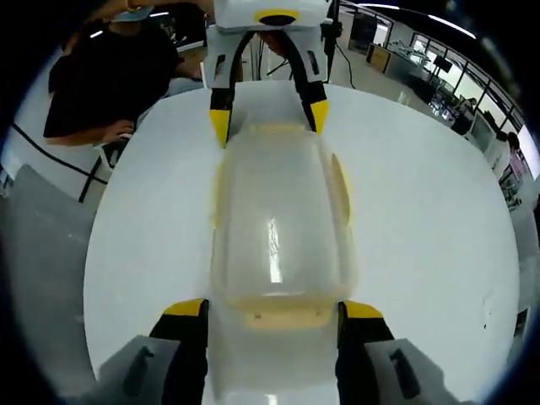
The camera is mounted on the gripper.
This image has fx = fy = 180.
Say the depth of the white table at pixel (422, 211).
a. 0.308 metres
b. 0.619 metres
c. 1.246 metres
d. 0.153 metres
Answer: d.
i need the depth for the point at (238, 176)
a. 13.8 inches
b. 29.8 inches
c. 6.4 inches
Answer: c.
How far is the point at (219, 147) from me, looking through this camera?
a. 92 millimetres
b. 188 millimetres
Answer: b.
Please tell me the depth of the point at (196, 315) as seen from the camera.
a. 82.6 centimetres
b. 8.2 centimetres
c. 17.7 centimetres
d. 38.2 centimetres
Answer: b.
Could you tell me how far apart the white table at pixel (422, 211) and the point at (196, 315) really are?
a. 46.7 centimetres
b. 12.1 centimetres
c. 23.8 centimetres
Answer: c.
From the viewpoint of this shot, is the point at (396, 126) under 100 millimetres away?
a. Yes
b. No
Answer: b.
